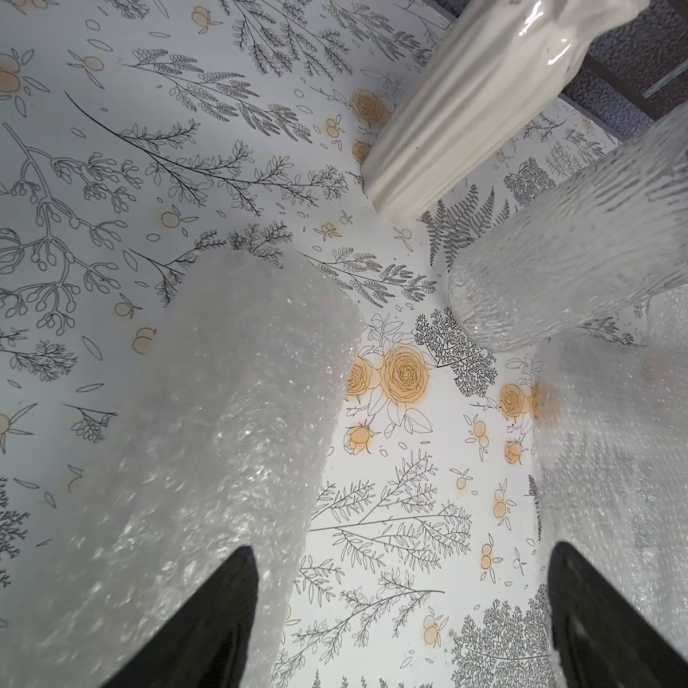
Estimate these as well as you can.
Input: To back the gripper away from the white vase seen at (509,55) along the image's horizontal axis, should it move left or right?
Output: Left
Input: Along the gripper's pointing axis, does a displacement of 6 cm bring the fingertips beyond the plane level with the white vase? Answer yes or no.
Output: No
